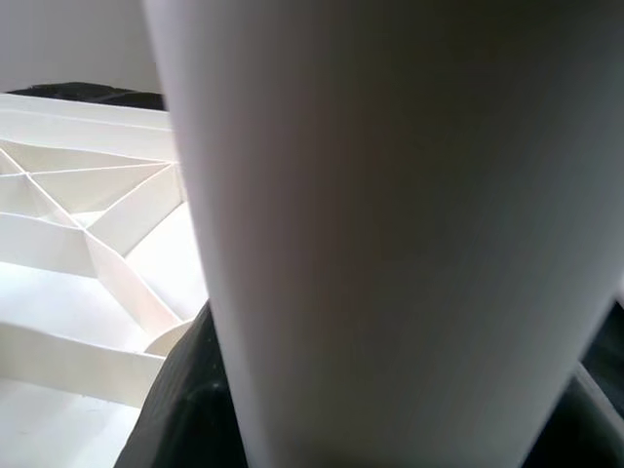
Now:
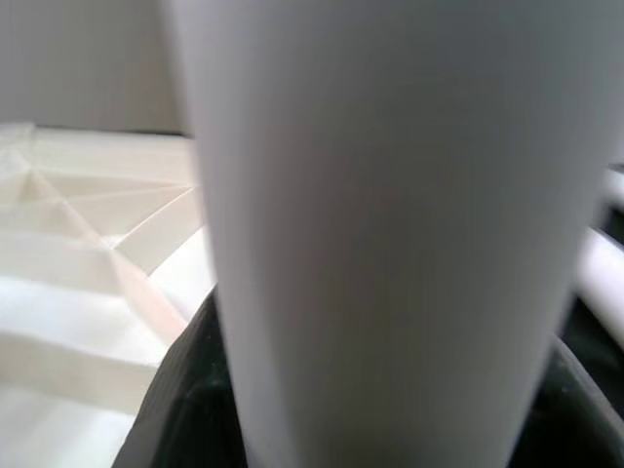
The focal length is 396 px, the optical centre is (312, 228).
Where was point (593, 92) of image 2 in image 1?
out of view
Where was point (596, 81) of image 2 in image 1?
out of view
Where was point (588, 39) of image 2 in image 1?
out of view
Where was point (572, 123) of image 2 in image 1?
out of view
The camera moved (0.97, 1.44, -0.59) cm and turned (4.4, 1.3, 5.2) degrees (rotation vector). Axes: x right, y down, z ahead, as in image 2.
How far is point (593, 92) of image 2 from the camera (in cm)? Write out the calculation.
Same point in image 1: out of view, so can't triangulate
Depth by eye ~ 6.7 cm
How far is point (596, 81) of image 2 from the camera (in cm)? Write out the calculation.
Same point in image 1: out of view, so can't triangulate
Depth by eye ~ 6.5 cm
